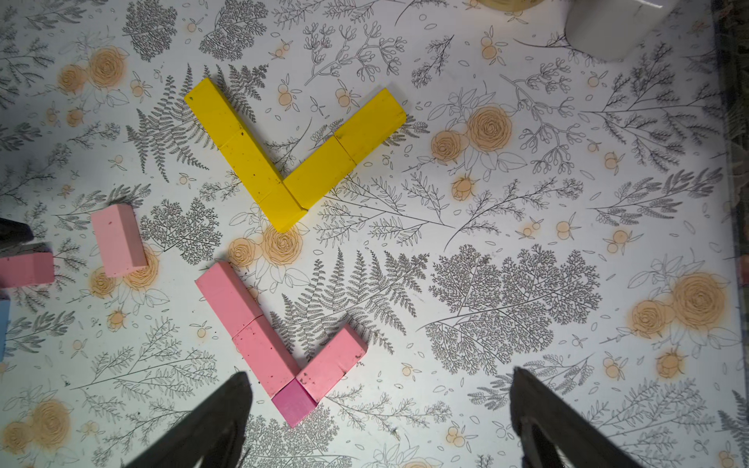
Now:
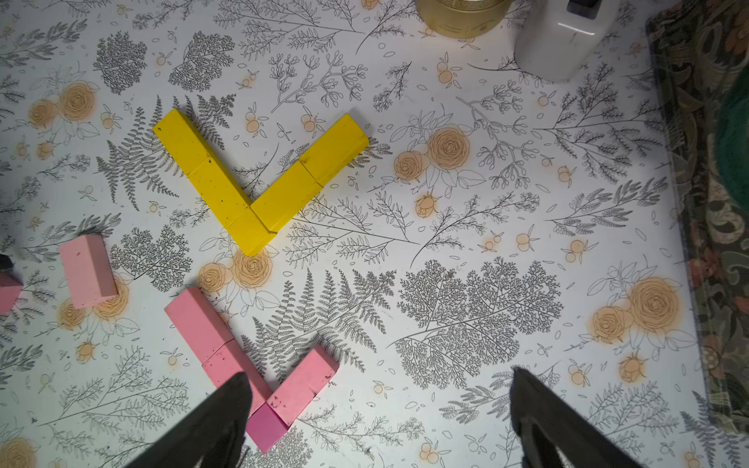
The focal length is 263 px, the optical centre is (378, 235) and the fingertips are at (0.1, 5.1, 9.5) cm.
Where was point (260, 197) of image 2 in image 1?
[292, 173]
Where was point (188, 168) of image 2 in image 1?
[220, 140]
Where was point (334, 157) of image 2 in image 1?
[371, 134]
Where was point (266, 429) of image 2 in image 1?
[294, 404]
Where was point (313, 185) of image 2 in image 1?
[348, 162]
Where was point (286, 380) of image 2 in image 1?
[315, 358]
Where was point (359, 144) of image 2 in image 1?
[396, 121]
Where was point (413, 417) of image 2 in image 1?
[440, 401]
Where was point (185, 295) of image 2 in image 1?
[215, 269]
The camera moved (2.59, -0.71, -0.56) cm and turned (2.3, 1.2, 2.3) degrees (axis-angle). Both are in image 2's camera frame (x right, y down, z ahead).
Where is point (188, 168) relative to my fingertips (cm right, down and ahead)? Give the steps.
In image 1: (220, 140)
Lens distortion: small
Without the rotation = (220, 140) rotated by (-2.3, -1.2, -2.3) degrees = (211, 157)
Shift in x = 211 - 188 = 23 px
Pixels from centre = 211 - 378 = -167 px
Depth = (focal length * move right - pixels from centre * move ahead) / shift = (263 * 2.59 - (-167) * (-0.56)) / 23 = (681.17 - 93.52) / 23 = 587.65 / 23 = 25.6 cm
Right of the camera ~ -18.5 cm
Down from the camera ~ -6.1 cm
From the fingertips = (right, down, depth) - fingertips = (-18.5, -6.1, 25.6) - (0.1, 5.1, 9.5) = (-18.6, -11.2, 16.1) cm
Would the fingertips close on that exact spot? no
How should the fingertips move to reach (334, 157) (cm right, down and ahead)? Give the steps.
In image 1: (371, 134)
Lens distortion: small
Without the rotation = (371, 134) rotated by (-2.3, -1.2, -2.3) degrees = (362, 146)
Shift in x = 362 - 334 = 28 px
Pixels from centre = 362 - 378 = -16 px
Depth = (focal length * move right - pixels from centre * move ahead) / shift = (263 * 2.59 - (-16) * (-0.56)) / 28 = (681.17 - 8.96) / 28 = 672.21 / 28 = 24.0 cm
Right of the camera ~ -3.9 cm
Down from the camera ~ -6.7 cm
From the fingertips = (right, down, depth) - fingertips = (-3.9, -6.7, 24.0) - (0.1, 5.1, 9.5) = (-4.0, -11.8, 14.5) cm
Would the fingertips close on that exact spot? no
